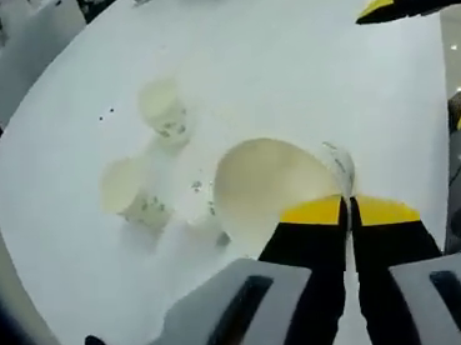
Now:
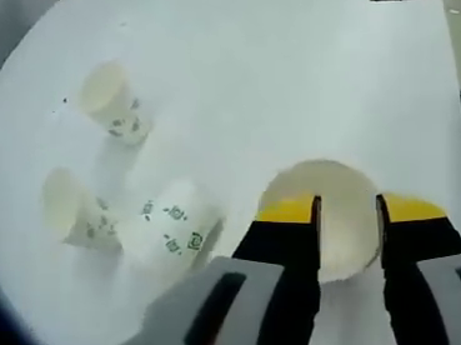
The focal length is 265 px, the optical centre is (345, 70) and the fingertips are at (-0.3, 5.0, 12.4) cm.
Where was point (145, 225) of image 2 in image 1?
[193, 209]
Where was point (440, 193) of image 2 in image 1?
[420, 192]
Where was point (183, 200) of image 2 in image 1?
[224, 188]
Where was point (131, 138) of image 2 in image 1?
[179, 138]
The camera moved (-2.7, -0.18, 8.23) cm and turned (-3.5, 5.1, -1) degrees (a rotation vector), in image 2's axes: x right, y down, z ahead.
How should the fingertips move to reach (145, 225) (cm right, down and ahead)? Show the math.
In image 1: (193, 209)
Lens distortion: too large to triangulate
Depth by eye ≈ 13.0 cm
Right of the camera ≈ -15.1 cm
Down from the camera ≈ 11.7 cm
From the fingertips = (right, down, depth) - fingertips = (-15.1, 11.7, 13.0) - (-0.3, 5.0, 12.4) = (-14.8, 6.7, 0.6) cm
Between the fingers? no
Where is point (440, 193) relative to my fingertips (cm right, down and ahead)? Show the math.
In image 1: (420, 192)
Lens distortion: too large to triangulate
Depth by eye ≈ 23.6 cm
Right of the camera ≈ 9.6 cm
Down from the camera ≈ 12.5 cm
From the fingertips = (right, down, depth) - fingertips = (9.6, 12.5, 23.6) - (-0.3, 5.0, 12.4) = (9.9, 7.5, 11.2) cm
Between the fingers? no
